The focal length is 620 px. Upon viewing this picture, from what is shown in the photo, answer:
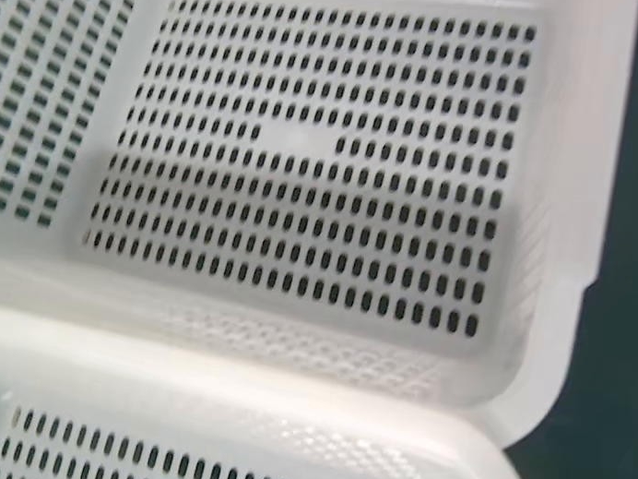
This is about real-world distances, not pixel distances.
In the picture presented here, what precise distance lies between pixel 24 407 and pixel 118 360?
170mm

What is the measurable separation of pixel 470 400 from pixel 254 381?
0.252 feet

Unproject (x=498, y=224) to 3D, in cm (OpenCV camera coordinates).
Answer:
(9.5, -0.8, 31.6)

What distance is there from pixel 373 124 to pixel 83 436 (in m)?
0.23

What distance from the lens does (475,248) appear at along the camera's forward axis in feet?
1.04

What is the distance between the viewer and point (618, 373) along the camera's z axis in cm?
28.1

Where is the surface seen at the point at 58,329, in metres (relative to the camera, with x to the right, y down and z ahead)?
(-0.101, 0.033, 0.263)

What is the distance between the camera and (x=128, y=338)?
0.25 m

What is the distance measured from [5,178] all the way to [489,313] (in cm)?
28.5

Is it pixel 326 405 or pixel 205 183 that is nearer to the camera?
pixel 326 405

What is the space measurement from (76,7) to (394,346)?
0.29m

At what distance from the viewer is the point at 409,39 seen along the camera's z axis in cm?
36.3

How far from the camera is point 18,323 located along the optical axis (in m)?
0.27

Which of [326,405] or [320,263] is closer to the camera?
[326,405]

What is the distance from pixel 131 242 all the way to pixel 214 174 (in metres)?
0.06

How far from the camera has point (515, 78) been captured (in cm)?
33.2

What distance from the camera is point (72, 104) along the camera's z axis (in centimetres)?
41.2

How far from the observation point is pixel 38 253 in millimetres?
400

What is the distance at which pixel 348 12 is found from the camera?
38.6 cm

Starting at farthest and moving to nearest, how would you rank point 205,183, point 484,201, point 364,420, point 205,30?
point 205,30 → point 205,183 → point 484,201 → point 364,420

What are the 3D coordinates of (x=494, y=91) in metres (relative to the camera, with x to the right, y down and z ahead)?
(0.100, -0.078, 0.335)

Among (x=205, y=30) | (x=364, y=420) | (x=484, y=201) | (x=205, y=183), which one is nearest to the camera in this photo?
(x=364, y=420)
